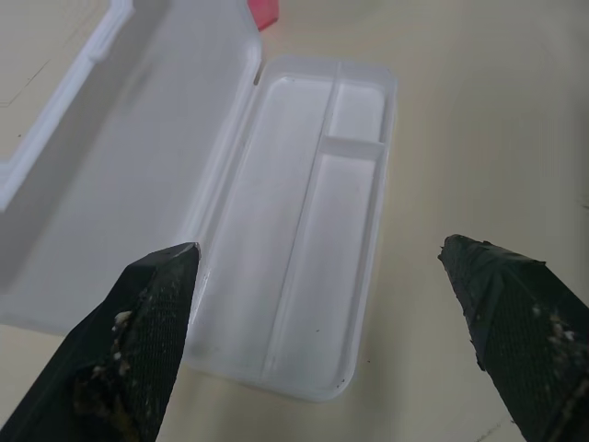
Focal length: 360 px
Guess how far the spot at (274,115) is from the lens. Measure in metres.
Answer: Approximately 0.231 m.
Is it the case that the spot at (352,225) is closer to the camera than the spot at (137,288)?
Answer: Nope
Not the pixel distance, the real one: how far is the spot at (553,354) from the spot at (352,225) (metres)?
Answer: Just about 0.136 m.
How far away from the viewer does the spot at (309,354) sit (metres)?
Answer: Close to 0.171 m.
Report the point-to-point distance between the spot at (137,288) and the spot at (121,374). Measure in metres.
Answer: It's about 0.016 m.
How far does the spot at (553,354) lie from the point of view of this shot (metres)?
Answer: I'd estimate 0.063 m.
Which one is more in the foreground, the spot at (351,98) or the spot at (121,374)?
Answer: It's the spot at (121,374).
How far is the spot at (274,115) located from the spot at (351,98) (metres)?
Answer: Just about 0.050 m.
